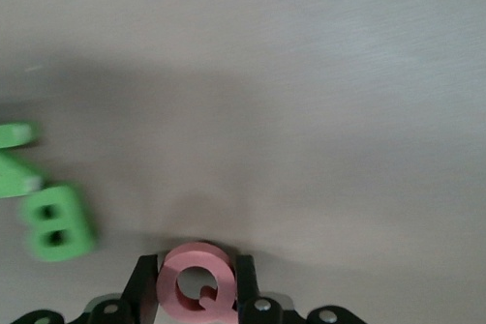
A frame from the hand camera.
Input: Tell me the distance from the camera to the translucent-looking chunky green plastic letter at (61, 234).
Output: 162 mm.
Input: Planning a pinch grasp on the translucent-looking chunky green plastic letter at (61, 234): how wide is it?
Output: 23 mm.
